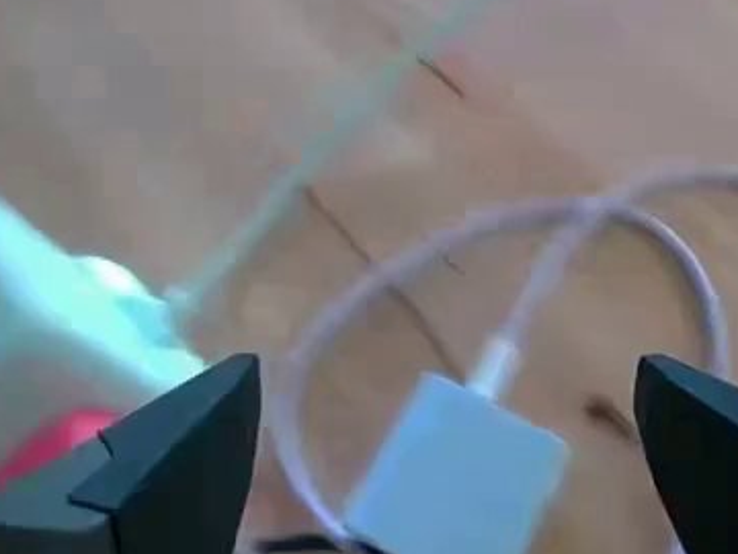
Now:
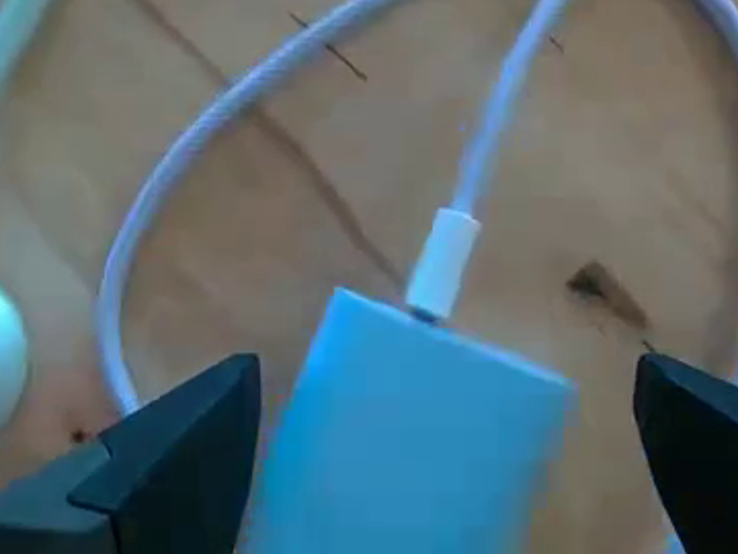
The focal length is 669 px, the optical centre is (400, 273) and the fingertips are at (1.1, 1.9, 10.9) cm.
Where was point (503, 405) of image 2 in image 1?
[523, 453]
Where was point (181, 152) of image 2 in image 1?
[343, 309]
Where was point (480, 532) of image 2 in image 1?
[501, 539]
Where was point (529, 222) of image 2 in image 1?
[559, 365]
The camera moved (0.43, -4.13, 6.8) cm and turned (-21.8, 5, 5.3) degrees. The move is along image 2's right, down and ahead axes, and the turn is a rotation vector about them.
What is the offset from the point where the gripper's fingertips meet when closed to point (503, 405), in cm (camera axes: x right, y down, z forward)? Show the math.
Same point in image 1: (523, 453)
Lens distortion: small
Without the rotation = (523, 453) rotated by (21.8, -5, -5.3) degrees = (464, 185)
Disparity in y = 185 − 405 = -220 px
Pixels from centre = 185 − 273 = -88 px
Depth = (focal length × move down − pixels from centre × move ahead) ÷ disparity = (669 × (-4.13) − (-88) × 6.8) ÷ (-220) = (-2762.97 − (-598.4)) ÷ (-220) = -2164.57 ÷ (-220) = 9.8 cm
Right of the camera = (x − centre x) × depth ÷ focal length = (503 − 400) × 9.8 ÷ 669 = 1.5 cm
Down from the camera = (y − centre y) × depth ÷ focal length = (405 − 273) × 9.8 ÷ 669 = 1.9 cm
From the fingertips = (right, down, depth) − fingertips = (1.5, 1.9, 9.8) − (1.1, 1.9, 10.9) = (0.4, 0.0, -1.1) cm
Is that point where the fingertips would close? yes
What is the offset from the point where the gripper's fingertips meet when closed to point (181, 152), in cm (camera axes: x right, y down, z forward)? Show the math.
Same point in image 1: (343, 309)
Lens distortion: small
Without the rotation = (343, 309) rotated by (21.8, -5, -5.3) degrees = (270, 54)
Disparity in y = 54 − 152 = -98 px
Pixels from centre = 54 − 273 = -219 px
Depth = (focal length × move down − pixels from centre × move ahead) ÷ disparity = (669 × (-4.13) − (-219) × 6.8) ÷ (-98) = (-2762.97 − (-1489.2)) ÷ (-98) = -1273.77 ÷ (-98) = 13.0 cm
Right of the camera = (x − centre x) × depth ÷ focal length = (181 − 400) × 13.0 ÷ 669 = -4.3 cm
Down from the camera = (y − centre y) × depth ÷ focal length = (152 − 273) × 13.0 ÷ 669 = -2.4 cm
From the fingertips = (right, down, depth) − fingertips = (-4.3, -2.4, 13.0) − (1.1, 1.9, 10.9) = (-5.4, -4.3, 2.1) cm
Is that point where the fingertips would close? no
